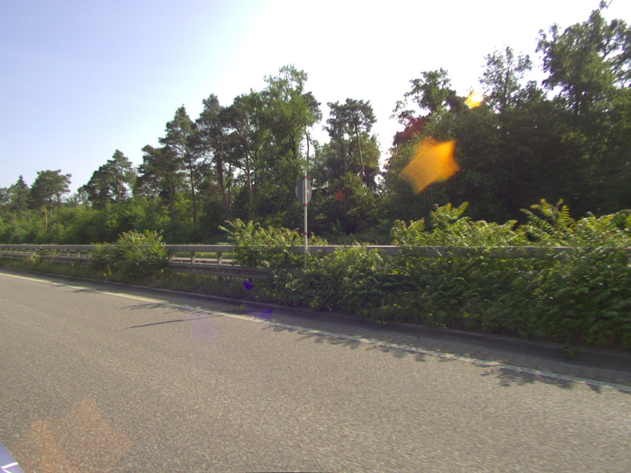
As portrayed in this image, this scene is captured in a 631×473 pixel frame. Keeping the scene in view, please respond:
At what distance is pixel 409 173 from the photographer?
116ft

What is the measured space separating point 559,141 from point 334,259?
3283 centimetres

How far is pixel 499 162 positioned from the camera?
3500 centimetres

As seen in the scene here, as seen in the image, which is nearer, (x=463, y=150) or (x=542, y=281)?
(x=542, y=281)

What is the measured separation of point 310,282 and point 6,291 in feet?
34.0

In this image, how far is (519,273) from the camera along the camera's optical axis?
6.33 metres

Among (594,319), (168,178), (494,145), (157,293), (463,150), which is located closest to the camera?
(594,319)

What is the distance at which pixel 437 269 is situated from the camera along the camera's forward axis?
23.1ft

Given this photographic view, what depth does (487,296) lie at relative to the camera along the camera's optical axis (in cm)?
615

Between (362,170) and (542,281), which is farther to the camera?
(362,170)

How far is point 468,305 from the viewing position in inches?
252

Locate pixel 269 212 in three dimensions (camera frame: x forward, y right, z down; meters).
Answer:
(44.62, -5.25, -2.67)

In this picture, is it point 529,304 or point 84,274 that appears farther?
point 84,274

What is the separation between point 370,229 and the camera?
4091 cm

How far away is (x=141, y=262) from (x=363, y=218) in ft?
98.4

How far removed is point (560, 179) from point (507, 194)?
4124mm

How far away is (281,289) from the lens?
8.61m

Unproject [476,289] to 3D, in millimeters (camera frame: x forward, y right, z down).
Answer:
(6295, 2491, 809)

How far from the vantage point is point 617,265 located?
526 centimetres

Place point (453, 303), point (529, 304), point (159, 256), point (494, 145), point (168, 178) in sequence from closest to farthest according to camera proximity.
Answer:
point (529, 304)
point (453, 303)
point (159, 256)
point (494, 145)
point (168, 178)

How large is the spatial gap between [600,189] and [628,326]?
121 feet

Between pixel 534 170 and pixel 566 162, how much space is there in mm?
2280

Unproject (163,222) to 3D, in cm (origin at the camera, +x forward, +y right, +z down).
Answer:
(7126, -2819, -258)
